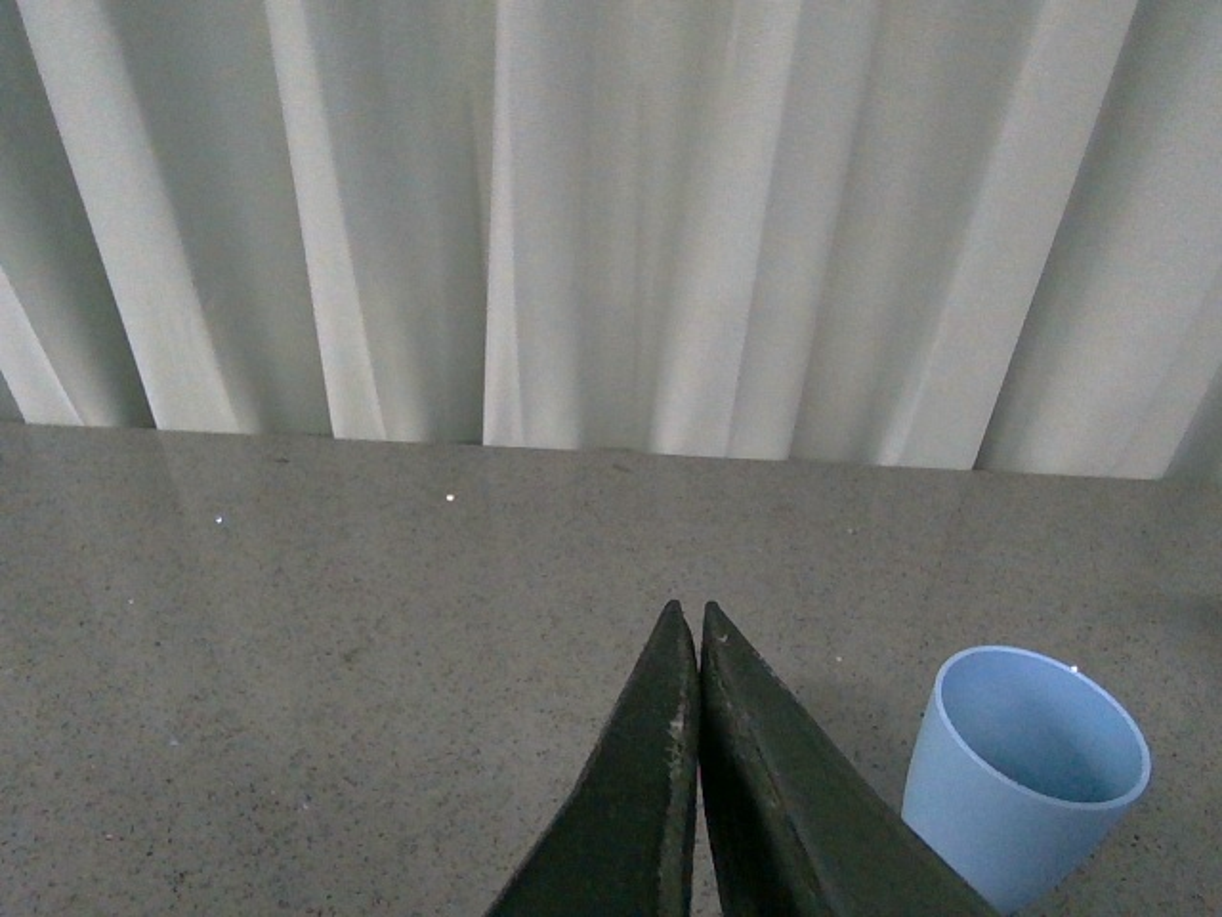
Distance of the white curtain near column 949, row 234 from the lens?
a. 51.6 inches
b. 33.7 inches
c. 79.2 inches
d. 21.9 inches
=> d
